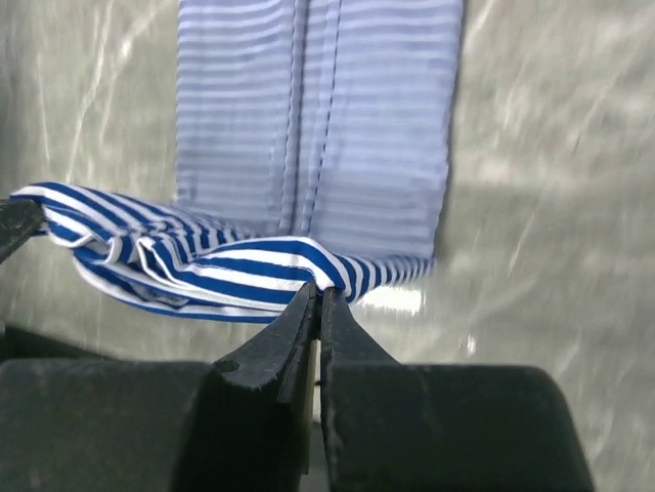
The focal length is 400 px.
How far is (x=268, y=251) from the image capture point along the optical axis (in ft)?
0.553

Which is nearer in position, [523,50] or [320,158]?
[523,50]

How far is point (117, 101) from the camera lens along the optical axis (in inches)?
13.02

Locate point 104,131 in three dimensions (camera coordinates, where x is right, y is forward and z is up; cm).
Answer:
(-19.7, 33.9, 9.6)

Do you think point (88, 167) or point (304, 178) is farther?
point (88, 167)

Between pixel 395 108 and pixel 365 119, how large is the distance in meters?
0.020

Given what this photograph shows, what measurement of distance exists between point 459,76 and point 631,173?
10.2cm

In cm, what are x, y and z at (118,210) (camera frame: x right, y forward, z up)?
(-11.4, 21.0, 1.8)

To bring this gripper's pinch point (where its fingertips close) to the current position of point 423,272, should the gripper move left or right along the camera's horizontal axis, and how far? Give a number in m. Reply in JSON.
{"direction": "right", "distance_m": 0.057}

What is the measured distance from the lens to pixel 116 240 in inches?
7.67

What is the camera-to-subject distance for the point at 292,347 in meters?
0.087

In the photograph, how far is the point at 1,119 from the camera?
39.3 cm

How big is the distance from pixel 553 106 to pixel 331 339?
190mm

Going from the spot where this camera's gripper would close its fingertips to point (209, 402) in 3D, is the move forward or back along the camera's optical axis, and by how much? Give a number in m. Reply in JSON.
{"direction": "back", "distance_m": 0.114}

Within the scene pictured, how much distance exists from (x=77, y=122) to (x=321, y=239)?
25.6cm

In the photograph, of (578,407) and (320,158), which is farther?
(320,158)

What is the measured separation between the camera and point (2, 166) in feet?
1.307

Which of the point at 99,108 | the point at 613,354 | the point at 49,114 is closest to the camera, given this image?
the point at 613,354

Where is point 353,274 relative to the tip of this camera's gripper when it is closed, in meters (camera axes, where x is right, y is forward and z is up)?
(0.012, 0.013, 0.006)

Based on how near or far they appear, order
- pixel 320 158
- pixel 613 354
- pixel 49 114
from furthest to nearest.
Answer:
pixel 49 114 → pixel 320 158 → pixel 613 354

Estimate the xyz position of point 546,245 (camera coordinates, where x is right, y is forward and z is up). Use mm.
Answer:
(113, 216, -1)

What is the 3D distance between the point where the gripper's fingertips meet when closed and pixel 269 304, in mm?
30

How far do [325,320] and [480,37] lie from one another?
0.195 meters

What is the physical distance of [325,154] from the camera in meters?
0.262

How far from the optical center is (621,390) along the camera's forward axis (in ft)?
0.679

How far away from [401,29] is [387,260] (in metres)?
0.138

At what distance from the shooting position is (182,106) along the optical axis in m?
0.304
